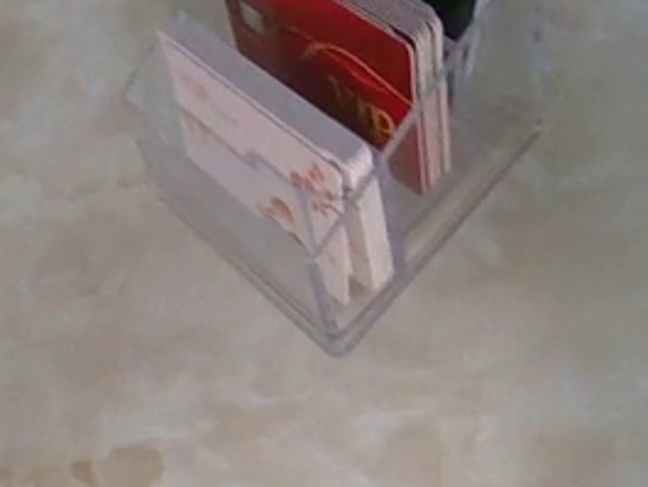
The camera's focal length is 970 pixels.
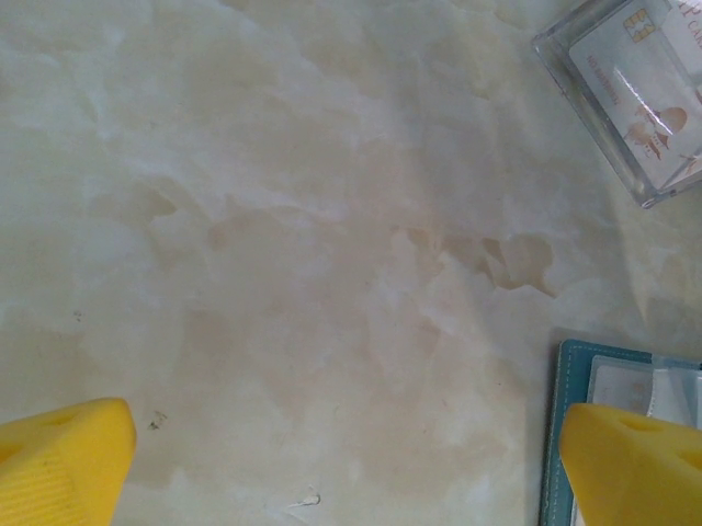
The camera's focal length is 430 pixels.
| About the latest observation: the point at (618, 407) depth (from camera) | 0.189 m |
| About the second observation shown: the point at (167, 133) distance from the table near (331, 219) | 0.062 m |
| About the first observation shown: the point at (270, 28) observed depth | 0.308 m |
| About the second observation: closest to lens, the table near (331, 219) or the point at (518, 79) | the table near (331, 219) |
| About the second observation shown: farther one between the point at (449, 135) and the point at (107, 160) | the point at (449, 135) |
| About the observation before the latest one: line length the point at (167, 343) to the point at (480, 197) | 0.117 m |
